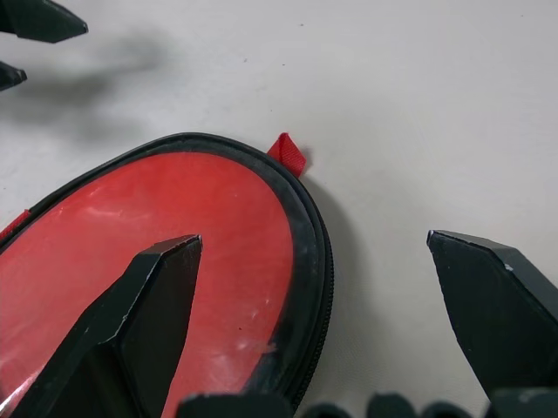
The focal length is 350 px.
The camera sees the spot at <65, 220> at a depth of 8 inches.
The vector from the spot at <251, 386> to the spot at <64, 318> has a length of 4 inches.
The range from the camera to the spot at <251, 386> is 5 inches.
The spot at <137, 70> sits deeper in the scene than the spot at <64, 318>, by 4 inches.
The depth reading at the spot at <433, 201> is 6 inches.
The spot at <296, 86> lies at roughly 9 inches from the camera.
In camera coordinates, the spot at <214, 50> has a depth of 10 inches.
